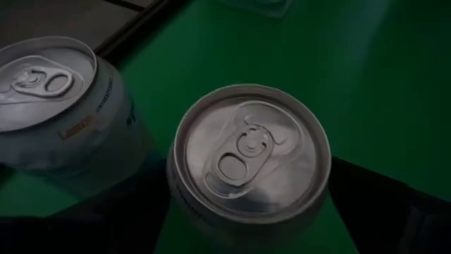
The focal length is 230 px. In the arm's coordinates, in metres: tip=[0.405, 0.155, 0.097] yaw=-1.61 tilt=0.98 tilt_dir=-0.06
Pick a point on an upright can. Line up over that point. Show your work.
Upright can: at (251, 152)
Spot straight below the gripper: (248, 169)
Gap right in the image ≈ -0.003 m
Gap up in the image ≈ -0.006 m, after correcting for the viewing angle (in raw pixels, the point is above the landing spot)
Image right, in the arm's axes = (cos(yaw), sin(yaw)) = (cos(-1.61), sin(-1.61)) = (-0.039, -0.999)
Image up, in the arm's axes = (-sin(yaw), cos(yaw)) = (0.999, -0.039)
Move = gap right · image right + gap up · image up = -0.003 · (-0.039, -0.999) + (-0.006) · (0.999, -0.039) = (-0.006, 0.003) m
New position = tip + move = (0.405, 0.155) + (-0.006, 0.003) = (0.399, 0.158) m
Distance to move = √((-0.006)² + 0.003²) = 0.007 m
Lined up before moving (within 0.02 m)? 0.007 < 0.02, so yes
